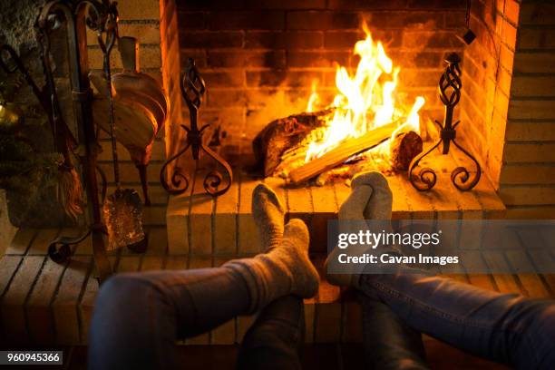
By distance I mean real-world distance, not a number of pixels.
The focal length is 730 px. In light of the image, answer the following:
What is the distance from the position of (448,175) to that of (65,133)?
4.00 ft

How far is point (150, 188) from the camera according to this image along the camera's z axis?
231 cm

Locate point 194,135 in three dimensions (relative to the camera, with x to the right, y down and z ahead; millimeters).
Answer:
(-246, -146, 2152)

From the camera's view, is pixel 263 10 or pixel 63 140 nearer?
pixel 63 140

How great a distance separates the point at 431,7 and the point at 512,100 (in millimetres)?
531

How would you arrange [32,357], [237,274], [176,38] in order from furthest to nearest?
1. [176,38]
2. [32,357]
3. [237,274]

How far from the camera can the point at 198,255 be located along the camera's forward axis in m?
2.23

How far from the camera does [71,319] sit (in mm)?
2014

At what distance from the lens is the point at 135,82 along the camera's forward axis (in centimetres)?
190

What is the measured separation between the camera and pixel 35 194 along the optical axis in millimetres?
2291

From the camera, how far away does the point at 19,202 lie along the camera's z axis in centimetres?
230

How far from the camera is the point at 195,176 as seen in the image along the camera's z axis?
2.38 metres

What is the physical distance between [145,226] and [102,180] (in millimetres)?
236

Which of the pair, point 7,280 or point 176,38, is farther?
point 176,38

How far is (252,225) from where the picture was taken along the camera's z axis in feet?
7.17

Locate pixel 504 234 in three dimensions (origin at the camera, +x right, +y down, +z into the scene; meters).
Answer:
(0.71, 0.15, 2.26)

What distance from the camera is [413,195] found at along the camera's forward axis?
2.26 metres

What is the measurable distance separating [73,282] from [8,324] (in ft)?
0.67

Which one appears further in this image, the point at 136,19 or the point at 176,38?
the point at 176,38

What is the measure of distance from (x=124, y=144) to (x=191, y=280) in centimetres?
57

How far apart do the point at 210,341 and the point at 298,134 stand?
77 cm

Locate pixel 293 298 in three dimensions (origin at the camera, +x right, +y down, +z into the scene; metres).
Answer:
(0.04, 0.29, 1.84)

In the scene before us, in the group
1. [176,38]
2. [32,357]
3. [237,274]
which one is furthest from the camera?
[176,38]
